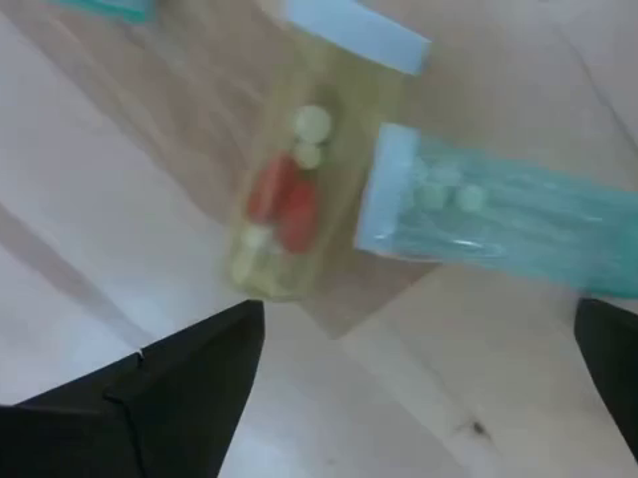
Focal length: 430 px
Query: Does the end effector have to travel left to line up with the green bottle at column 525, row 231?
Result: no
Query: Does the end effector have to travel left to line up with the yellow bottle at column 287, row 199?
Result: yes
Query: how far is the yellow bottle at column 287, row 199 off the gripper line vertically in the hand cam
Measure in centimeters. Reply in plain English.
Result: That's 3.0 centimeters up, gripper frame.
